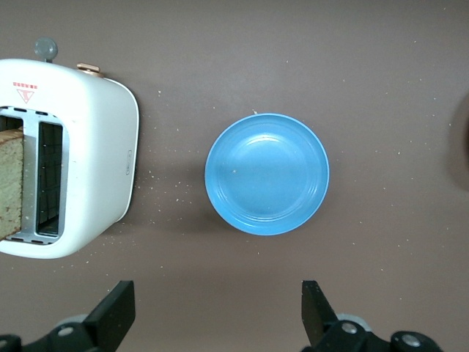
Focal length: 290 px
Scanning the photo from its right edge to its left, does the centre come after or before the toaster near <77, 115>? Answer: Before
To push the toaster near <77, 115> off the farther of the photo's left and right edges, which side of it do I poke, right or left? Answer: Left
